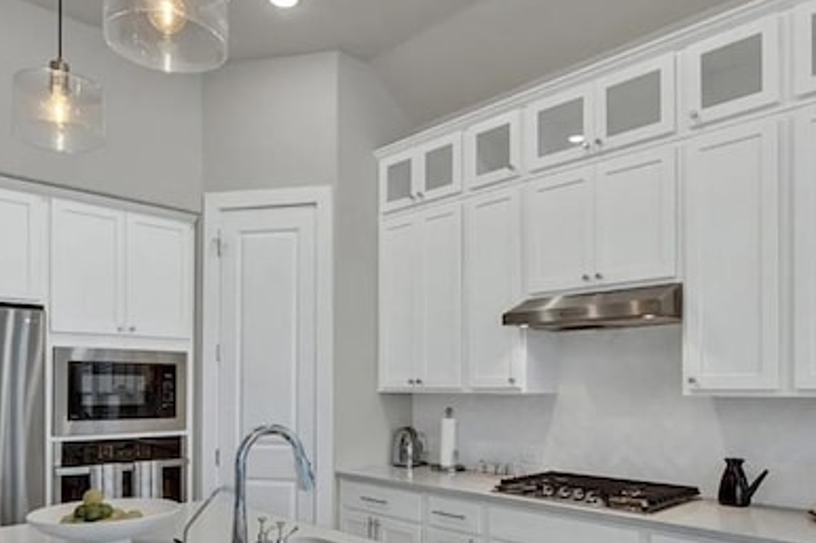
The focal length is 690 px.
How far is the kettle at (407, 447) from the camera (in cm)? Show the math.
Opposite edges: (409, 425), (409, 469)
Physical size ≈ 25.7 cm
Apparent size = 469 - 425 = 44 px
Depth = focal length × physical size / apparent size = 690 × 25.7 / 44 = 403.0 cm
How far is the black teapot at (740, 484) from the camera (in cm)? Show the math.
Opposite edges: (742, 458), (730, 506)
Physical size ≈ 20.0 cm
Apparent size = √((742 - 730)² + (506 - 458)²) = 49 px
Depth = focal length × physical size / apparent size = 690 × 20.0 / 49 = 281.6 cm
